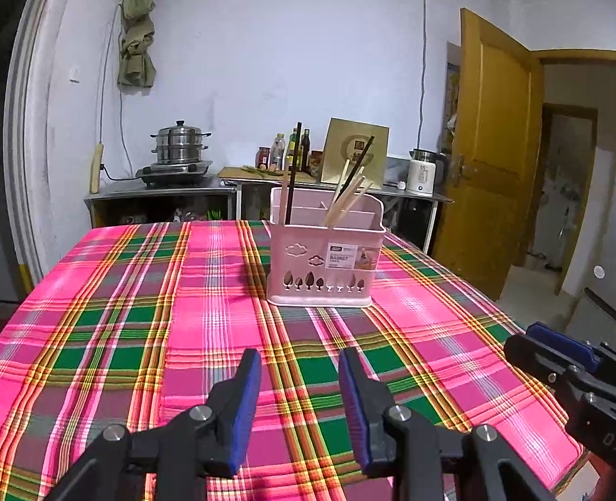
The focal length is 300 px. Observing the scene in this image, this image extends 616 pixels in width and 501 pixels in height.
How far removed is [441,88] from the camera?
5.425ft

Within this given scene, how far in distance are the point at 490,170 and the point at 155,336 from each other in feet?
6.198

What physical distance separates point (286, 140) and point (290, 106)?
208 millimetres

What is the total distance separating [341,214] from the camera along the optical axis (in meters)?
0.349

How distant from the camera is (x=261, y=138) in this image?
5.300 feet

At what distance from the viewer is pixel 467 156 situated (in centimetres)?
145.9

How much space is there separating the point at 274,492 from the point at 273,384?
0.110 meters

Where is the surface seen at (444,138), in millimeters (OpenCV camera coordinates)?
(944, -797, 1791)

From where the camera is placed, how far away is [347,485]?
0.160 meters

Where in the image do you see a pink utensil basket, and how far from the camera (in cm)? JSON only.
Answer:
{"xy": [325, 258], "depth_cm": 36.9}

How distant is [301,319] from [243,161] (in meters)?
1.472

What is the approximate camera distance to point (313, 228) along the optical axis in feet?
1.151

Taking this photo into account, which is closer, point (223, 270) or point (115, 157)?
point (223, 270)

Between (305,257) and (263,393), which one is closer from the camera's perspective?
(263,393)

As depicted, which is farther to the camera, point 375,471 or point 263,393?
point 263,393

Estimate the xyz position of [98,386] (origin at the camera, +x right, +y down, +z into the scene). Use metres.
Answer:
(-0.199, 0.124, 0.205)

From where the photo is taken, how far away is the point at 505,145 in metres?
1.490

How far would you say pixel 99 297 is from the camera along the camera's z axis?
341 mm
